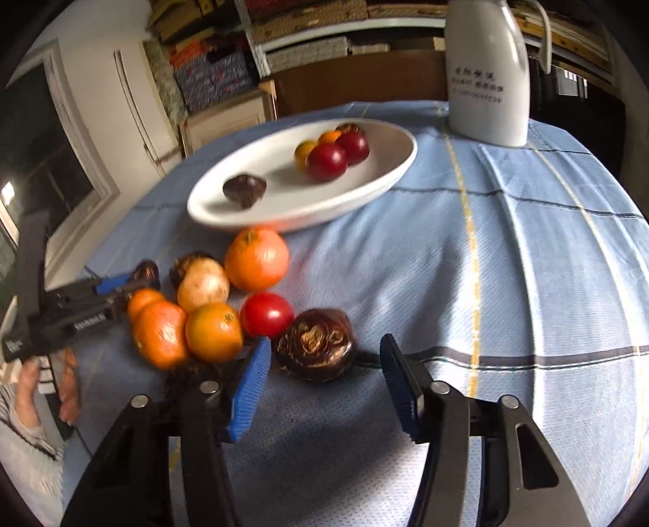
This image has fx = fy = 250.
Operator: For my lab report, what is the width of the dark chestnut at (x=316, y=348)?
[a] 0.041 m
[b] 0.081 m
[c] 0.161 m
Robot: a
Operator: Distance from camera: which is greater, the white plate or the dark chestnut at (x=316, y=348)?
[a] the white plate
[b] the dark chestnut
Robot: a
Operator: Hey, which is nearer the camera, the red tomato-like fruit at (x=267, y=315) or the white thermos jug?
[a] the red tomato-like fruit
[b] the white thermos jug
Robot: a
